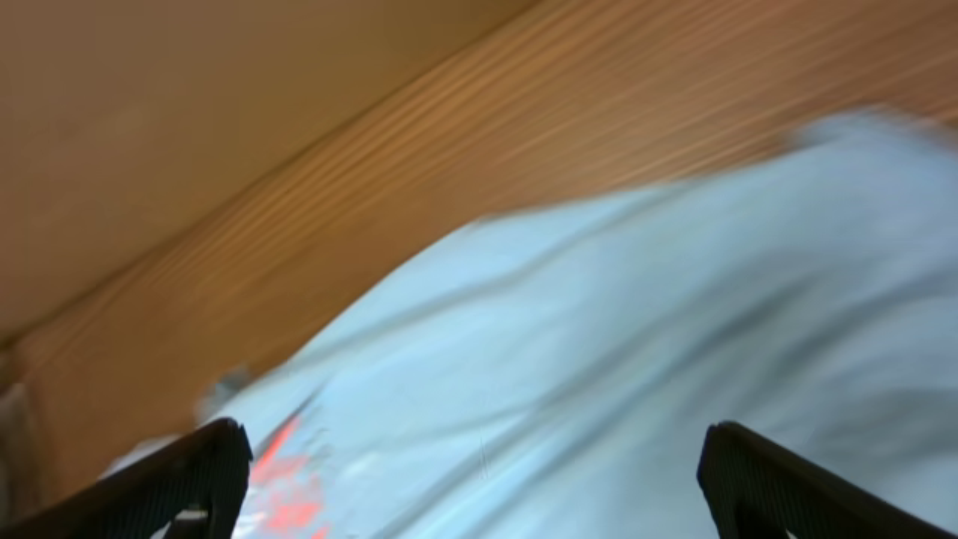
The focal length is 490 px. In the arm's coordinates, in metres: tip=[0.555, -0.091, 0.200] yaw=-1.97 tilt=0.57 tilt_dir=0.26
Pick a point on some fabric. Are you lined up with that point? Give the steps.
Fabric: pixel (503, 399)
Going straight down, the gripper lands at: (604, 331)
Offset right in the image ≈ -0.064 m
Offset up in the image ≈ -0.048 m
Image right, in the arm's axes = (cos(yaw), sin(yaw)) = (cos(-1.97), sin(-1.97)) = (-0.389, -0.921)
Image up, in the arm's axes = (-sin(yaw), cos(yaw)) = (0.921, -0.389)
Move = offset right × image right + offset up × image up = -0.064 × (-0.389, -0.921) + (-0.048) × (0.921, -0.389) = (-0.019, 0.078) m
Target = tip + move = (0.555, -0.091) + (-0.019, 0.078) = (0.536, -0.013) m
Distance to move = √((-0.019)² + 0.078²) = 0.080 m
Lined up (within 0.02 m)? 0.080 ≥ 0.02, so no
